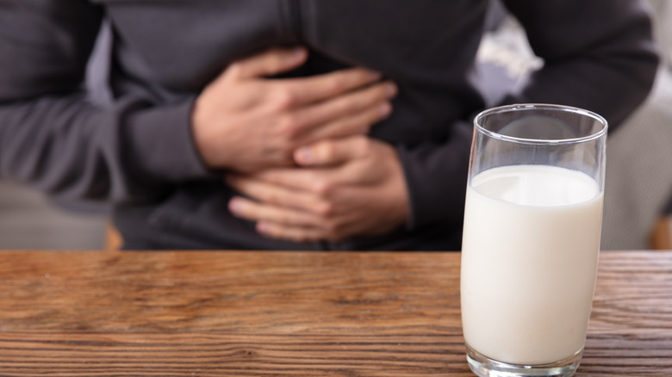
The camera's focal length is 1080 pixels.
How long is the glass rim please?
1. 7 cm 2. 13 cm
1
